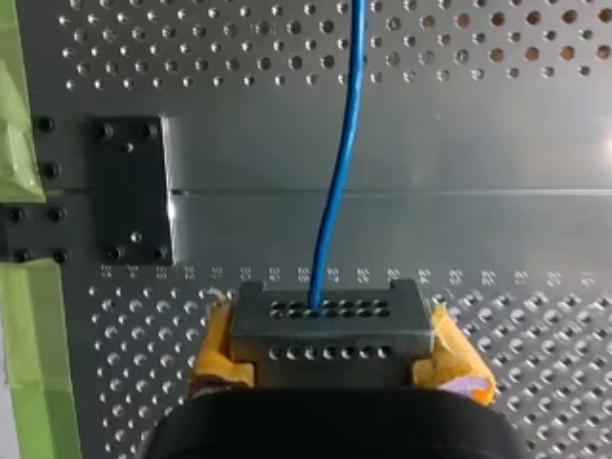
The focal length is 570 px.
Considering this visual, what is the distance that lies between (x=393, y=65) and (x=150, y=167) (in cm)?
16.9

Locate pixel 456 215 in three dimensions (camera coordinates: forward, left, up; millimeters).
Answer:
(363, -95, 9)

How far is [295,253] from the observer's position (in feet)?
1.259

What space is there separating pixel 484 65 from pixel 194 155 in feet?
0.625

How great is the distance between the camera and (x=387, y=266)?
37.6cm

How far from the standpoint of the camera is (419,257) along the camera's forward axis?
1.217 ft

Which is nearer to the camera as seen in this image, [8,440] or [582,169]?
[582,169]

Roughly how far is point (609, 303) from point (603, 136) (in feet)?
0.340

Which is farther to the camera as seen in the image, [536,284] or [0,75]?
[0,75]

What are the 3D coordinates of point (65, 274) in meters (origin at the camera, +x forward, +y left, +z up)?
(0.413, 0.170, -0.032)

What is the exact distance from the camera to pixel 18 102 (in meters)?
0.393

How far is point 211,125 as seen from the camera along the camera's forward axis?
0.377 meters

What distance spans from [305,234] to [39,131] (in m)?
0.192

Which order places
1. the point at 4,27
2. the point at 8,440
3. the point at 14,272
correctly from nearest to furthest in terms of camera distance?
the point at 4,27, the point at 14,272, the point at 8,440

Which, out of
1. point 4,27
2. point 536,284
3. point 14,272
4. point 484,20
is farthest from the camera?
point 14,272

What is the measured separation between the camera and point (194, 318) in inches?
15.88

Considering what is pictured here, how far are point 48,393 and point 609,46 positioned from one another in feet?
1.452

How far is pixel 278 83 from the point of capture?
368mm

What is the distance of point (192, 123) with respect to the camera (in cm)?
37.9

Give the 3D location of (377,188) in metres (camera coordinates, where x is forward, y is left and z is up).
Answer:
(0.367, -0.046, 0.026)

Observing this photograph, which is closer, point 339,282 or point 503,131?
point 503,131

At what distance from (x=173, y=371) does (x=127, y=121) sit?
177mm

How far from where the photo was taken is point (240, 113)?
0.373 metres
